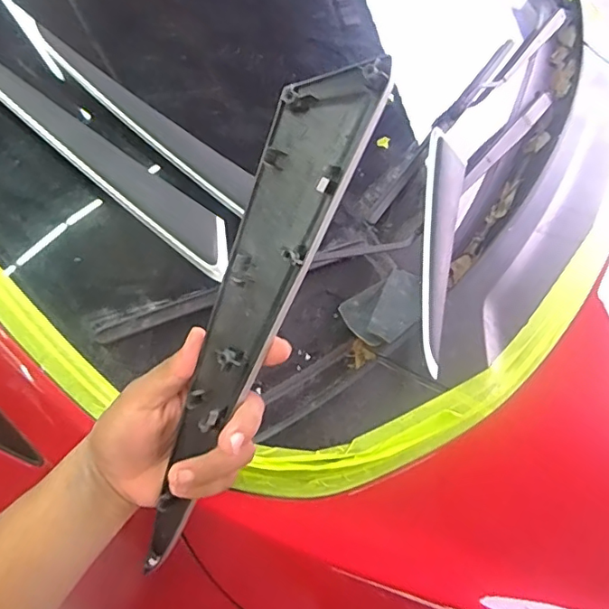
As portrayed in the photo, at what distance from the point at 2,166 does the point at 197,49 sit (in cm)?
29.2

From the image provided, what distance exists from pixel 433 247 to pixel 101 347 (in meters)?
0.42

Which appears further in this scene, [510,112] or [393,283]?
[510,112]

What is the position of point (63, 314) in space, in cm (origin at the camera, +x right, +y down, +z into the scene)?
(-23.6, 1.0, 53.4)

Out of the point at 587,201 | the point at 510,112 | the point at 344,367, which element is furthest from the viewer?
the point at 510,112

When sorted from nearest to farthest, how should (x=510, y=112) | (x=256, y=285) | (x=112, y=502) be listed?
(x=256, y=285) < (x=112, y=502) < (x=510, y=112)

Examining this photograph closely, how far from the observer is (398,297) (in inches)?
28.14

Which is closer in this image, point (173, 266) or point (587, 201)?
point (173, 266)

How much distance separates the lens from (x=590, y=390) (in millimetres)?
1820

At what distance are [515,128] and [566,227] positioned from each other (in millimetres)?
211

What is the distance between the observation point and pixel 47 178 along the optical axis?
0.56 m

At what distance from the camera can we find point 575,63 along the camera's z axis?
3.768 ft

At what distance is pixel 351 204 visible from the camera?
73.2 centimetres

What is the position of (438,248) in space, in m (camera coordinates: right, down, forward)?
(0.172, -0.073, 0.699)

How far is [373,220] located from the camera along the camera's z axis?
0.73 meters

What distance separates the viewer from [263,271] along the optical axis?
0.34 m

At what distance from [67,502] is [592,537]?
178.0 centimetres

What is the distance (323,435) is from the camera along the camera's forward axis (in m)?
0.56

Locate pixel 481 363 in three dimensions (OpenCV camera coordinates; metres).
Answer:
(0.208, 0.070, 0.640)

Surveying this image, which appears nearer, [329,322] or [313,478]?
[313,478]

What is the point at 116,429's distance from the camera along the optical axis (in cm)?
35.4

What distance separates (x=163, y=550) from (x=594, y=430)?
1.76 m

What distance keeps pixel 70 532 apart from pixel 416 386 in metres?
0.38
